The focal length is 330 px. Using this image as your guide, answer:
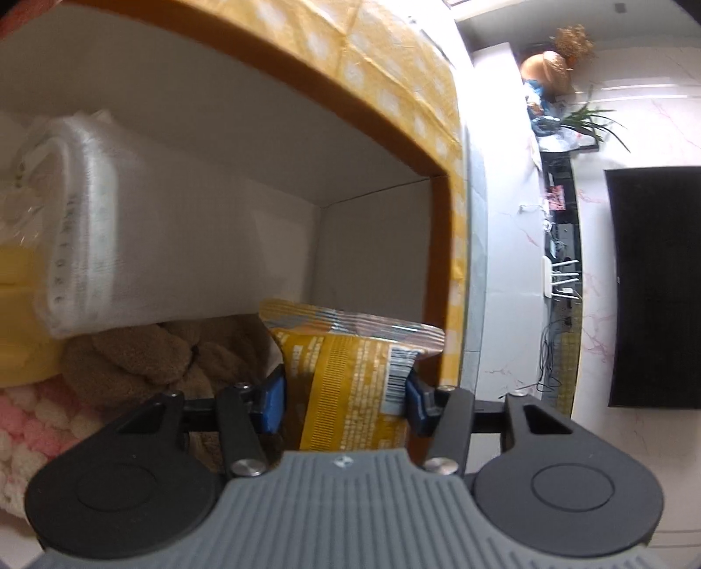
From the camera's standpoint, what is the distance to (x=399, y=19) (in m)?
0.349

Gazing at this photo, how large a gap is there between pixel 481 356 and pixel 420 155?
4.755ft

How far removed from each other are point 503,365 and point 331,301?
1.376 meters

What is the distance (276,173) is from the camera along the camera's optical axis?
0.633ft

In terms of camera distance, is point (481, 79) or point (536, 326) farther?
point (481, 79)

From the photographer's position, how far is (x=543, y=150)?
1.473 meters

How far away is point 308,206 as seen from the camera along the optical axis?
23.5 cm

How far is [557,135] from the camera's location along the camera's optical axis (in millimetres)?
1390

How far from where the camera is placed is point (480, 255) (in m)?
1.434

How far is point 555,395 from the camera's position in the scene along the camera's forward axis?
133.8 cm

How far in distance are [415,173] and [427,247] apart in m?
0.042

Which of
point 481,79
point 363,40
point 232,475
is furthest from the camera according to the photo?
point 481,79

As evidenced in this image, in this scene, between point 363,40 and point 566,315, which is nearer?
point 363,40

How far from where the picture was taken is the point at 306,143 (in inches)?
6.10

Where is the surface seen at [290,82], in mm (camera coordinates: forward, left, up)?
(106, 21, 82)

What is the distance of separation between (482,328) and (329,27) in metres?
1.421

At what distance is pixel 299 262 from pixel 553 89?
2090mm

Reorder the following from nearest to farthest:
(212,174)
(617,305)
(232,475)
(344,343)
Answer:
(232,475) < (344,343) < (212,174) < (617,305)

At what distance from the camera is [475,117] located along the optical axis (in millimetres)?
1517

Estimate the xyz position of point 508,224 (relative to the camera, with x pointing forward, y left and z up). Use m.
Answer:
(1.417, -0.781, 0.341)

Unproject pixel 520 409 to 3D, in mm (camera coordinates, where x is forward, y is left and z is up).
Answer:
(75, -47, -31)

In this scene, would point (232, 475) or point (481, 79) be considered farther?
point (481, 79)

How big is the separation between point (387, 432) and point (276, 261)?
14.5 centimetres
